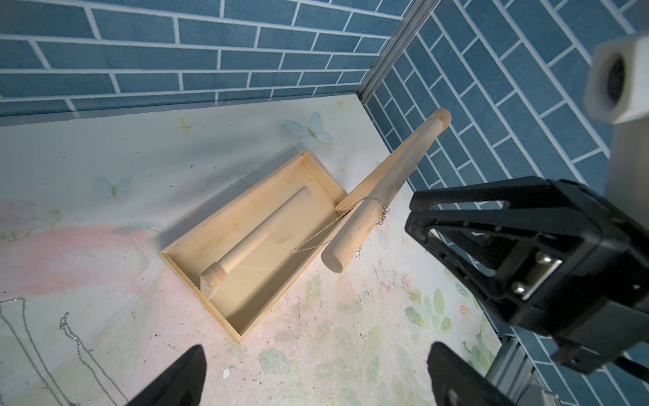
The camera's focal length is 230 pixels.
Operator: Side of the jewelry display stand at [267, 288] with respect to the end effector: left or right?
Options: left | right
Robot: left
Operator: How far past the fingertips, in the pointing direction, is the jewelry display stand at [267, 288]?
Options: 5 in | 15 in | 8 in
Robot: 8 in
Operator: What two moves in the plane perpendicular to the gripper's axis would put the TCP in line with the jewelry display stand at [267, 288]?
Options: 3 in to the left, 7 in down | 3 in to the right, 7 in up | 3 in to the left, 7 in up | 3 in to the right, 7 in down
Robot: 3 in to the left, 7 in down
